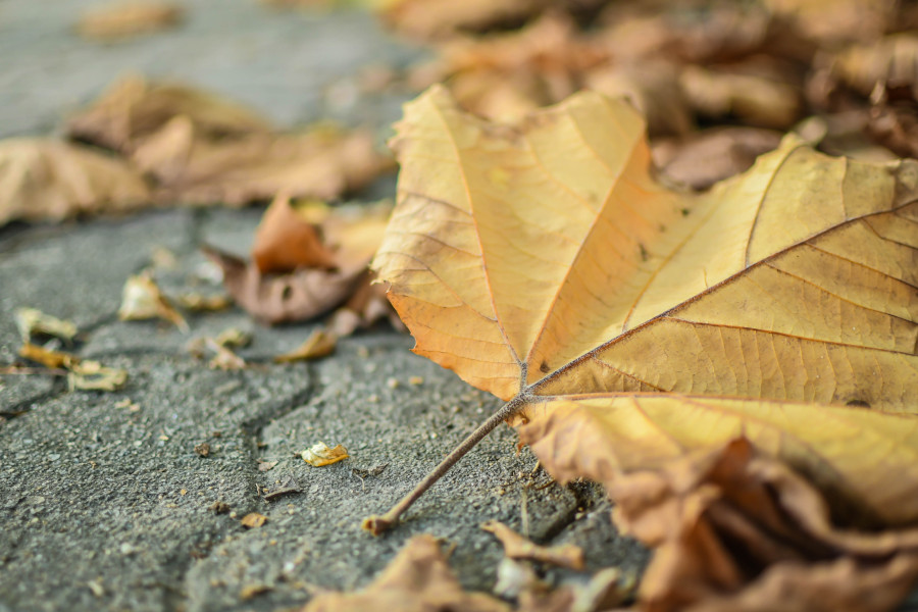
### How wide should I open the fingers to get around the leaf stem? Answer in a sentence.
Side to side, the width of the leaf stem is about 3 mm.

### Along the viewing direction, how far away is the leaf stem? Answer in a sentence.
In camera coordinates, the leaf stem has a depth of 246 mm.

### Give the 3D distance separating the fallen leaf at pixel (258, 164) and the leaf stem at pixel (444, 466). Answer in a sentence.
Between the fallen leaf at pixel (258, 164) and the leaf stem at pixel (444, 466), the distance is 252 mm.

